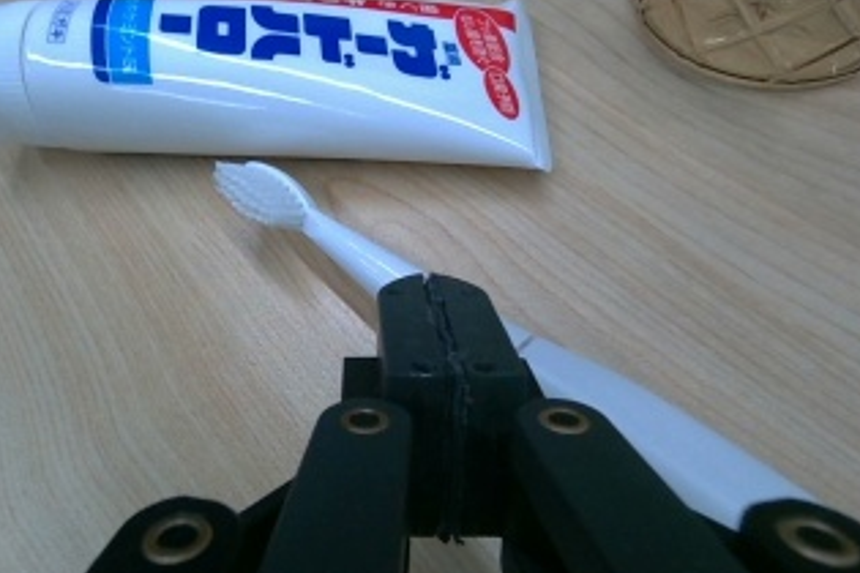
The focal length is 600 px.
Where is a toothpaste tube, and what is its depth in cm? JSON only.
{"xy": [350, 77], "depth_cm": 14.2}
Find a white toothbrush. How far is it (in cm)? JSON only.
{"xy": [268, 206], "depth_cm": 13.4}
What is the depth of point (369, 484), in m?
0.060
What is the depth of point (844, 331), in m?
0.122
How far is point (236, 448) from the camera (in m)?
0.127
